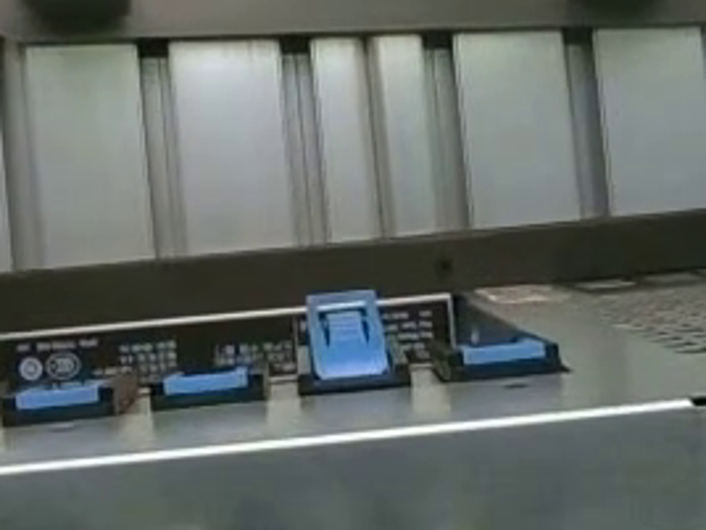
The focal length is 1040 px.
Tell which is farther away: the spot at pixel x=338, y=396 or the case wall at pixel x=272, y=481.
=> the spot at pixel x=338, y=396
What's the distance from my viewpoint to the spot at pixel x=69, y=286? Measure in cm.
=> 27.3 cm
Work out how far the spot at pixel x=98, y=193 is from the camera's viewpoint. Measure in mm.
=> 283 mm
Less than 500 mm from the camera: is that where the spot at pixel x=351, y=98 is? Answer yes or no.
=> yes
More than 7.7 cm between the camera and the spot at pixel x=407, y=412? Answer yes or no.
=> yes
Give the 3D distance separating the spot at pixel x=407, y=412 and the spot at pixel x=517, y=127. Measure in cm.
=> 17.4 cm
